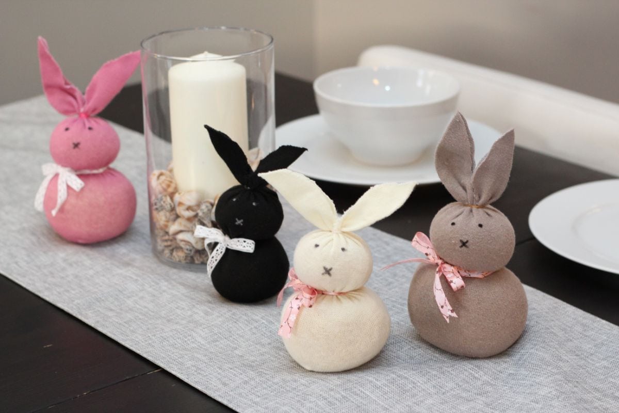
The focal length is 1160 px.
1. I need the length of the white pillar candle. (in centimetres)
Roughly 13.5 cm
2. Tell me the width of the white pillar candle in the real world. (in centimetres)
Roughly 7.3 cm
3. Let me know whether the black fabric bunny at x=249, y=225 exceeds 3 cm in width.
Yes
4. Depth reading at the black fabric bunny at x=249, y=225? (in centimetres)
Roughly 104.3 cm
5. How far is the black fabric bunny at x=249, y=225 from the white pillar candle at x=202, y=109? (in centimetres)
Roughly 13.8 cm
